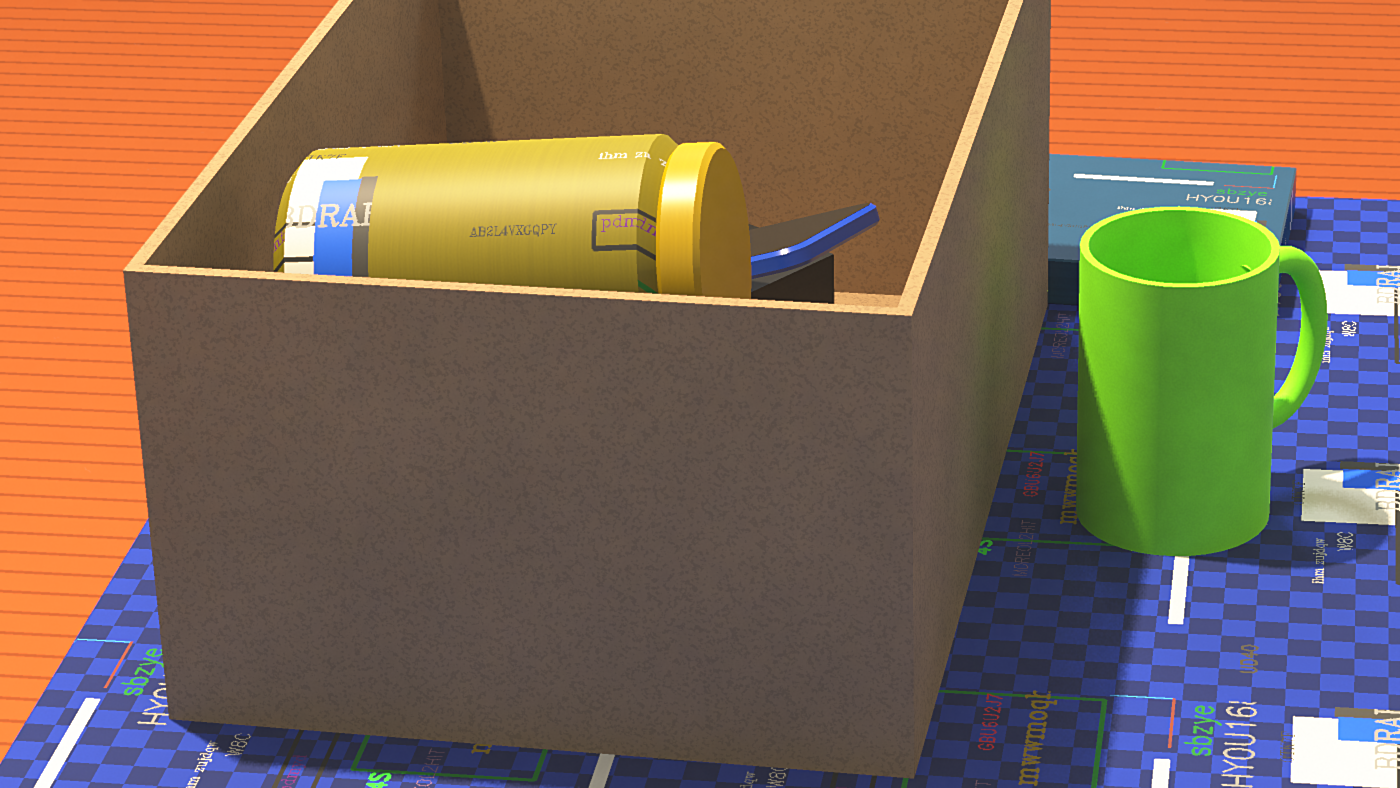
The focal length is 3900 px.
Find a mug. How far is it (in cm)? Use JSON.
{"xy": [1185, 376], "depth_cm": 140.0}
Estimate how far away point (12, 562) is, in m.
2.924
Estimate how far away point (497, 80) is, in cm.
163.2
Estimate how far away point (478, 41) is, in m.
1.625
